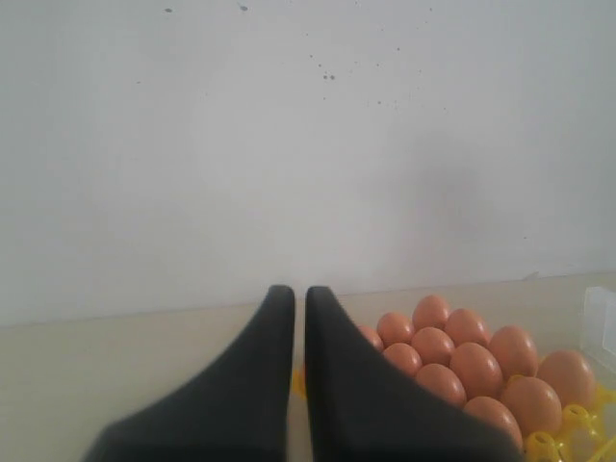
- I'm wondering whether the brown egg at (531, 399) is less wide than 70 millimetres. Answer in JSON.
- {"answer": true}
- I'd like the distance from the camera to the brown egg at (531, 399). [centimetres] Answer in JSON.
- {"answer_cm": 35}
